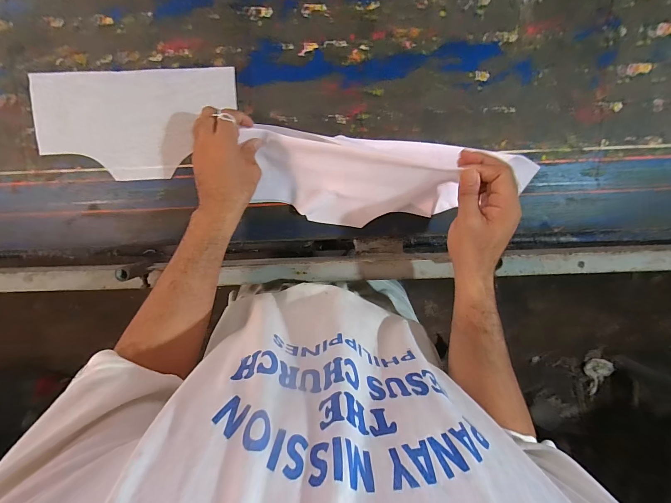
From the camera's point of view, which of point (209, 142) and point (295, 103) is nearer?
point (209, 142)

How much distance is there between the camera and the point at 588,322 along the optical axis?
141.0 centimetres

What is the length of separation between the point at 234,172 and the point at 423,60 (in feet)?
1.016

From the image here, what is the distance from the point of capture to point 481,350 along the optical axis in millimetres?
373

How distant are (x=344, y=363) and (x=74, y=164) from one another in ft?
1.667

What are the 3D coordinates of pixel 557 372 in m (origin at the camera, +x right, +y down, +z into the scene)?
(1.030, 0.561, 1.468)

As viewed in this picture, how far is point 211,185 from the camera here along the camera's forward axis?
403mm

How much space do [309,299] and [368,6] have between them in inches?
16.46

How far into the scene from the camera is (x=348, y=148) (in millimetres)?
444

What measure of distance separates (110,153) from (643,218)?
2.763ft

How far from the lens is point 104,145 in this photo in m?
0.474

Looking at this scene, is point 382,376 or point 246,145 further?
point 246,145

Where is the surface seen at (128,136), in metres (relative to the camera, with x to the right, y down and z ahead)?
(-0.307, -0.171, 0.471)

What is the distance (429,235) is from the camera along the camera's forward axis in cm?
49.2

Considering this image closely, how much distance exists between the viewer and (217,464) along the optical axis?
18.6 centimetres

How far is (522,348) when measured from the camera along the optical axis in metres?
1.516

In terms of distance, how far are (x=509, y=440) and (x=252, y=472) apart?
22.3 cm

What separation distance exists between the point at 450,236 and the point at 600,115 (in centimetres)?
31.6

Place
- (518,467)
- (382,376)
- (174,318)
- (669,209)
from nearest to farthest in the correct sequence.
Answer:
(518,467), (382,376), (174,318), (669,209)

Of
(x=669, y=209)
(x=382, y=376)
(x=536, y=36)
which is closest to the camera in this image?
(x=382, y=376)

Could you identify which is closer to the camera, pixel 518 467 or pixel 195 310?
pixel 518 467

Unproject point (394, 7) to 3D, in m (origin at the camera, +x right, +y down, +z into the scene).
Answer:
(0.083, -0.343, 0.445)

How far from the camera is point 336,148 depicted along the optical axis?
446 millimetres
